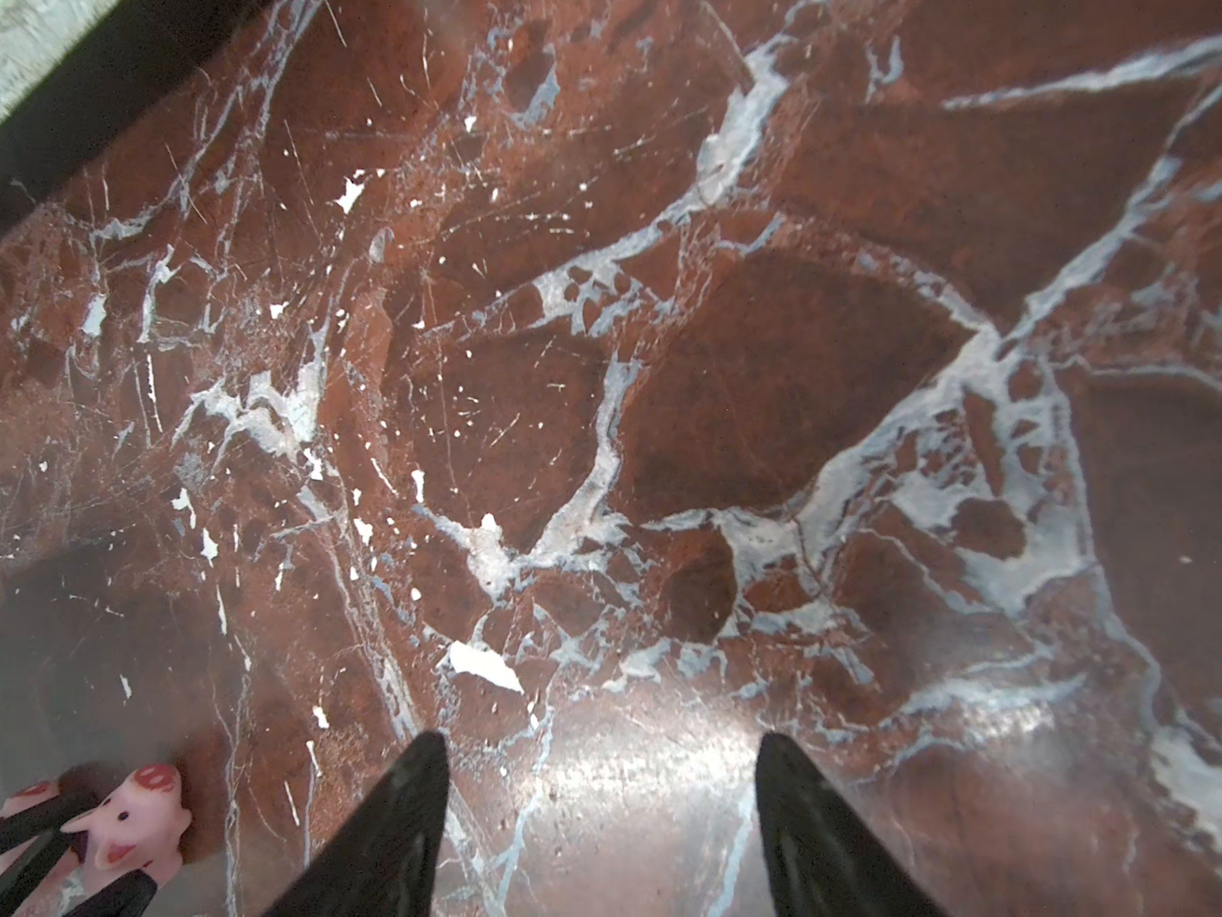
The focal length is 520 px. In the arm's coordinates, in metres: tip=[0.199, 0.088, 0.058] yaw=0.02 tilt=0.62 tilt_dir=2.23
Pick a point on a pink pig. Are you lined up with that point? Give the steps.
Pink pig: at (137, 823)
Going straight down, the gripper lands at: (662, 661)
Gap right in the image ≈ -0.200 m
Gap up in the image ≈ -0.077 m
Image right, in the arm's axes = (cos(yaw), sin(yaw)) = (cos(0.02), sin(0.02)) = (1.000, 0.020)
Image up, in the arm's axes = (-sin(yaw), cos(yaw)) = (-0.020, 1.000)
Move = gap right × image right + gap up × image up = -0.200 × (1.000, 0.020) + (-0.077) × (-0.020, 1.000) = (-0.198, -0.081) m
Target = tip + move = (0.199, 0.088) + (-0.198, -0.081) = (0.001, 0.007) m
Length of the move = √((-0.198)² + (-0.081)²) = 0.214 m
Lined up (within 0.02 m)? 0.214 ≥ 0.02, so no
